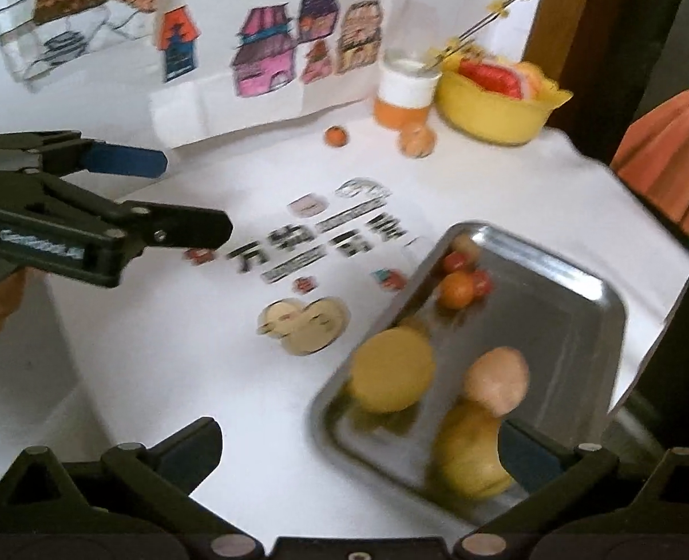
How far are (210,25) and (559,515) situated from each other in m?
0.462

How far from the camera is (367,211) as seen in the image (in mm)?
447

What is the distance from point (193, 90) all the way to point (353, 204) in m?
0.215

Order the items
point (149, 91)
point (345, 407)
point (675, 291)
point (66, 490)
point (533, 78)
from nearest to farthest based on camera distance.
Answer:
point (66, 490), point (345, 407), point (149, 91), point (675, 291), point (533, 78)

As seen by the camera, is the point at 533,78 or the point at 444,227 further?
the point at 533,78

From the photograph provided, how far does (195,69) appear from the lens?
1.290 ft

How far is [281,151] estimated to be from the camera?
51.0cm

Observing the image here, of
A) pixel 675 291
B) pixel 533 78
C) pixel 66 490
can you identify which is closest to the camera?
pixel 66 490

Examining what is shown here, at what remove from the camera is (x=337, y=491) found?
0.826 feet

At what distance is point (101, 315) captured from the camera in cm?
32.6

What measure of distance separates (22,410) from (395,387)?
0.388m

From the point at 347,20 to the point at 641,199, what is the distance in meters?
0.713

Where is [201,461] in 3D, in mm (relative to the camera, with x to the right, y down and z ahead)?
(-40, 49, 105)

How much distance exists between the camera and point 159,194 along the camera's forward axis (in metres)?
0.433

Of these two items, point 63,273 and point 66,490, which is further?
point 63,273

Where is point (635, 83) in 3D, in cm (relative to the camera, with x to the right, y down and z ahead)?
(57.1, -41.0, 64.4)

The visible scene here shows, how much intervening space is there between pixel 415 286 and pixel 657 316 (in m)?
0.284

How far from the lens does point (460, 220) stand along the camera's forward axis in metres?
0.456

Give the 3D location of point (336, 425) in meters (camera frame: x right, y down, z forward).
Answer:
(-0.006, 0.099, 0.283)

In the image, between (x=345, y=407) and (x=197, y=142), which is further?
(x=197, y=142)

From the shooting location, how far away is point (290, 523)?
235 millimetres

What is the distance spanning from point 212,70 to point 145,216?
0.332m

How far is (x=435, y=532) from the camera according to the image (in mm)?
234
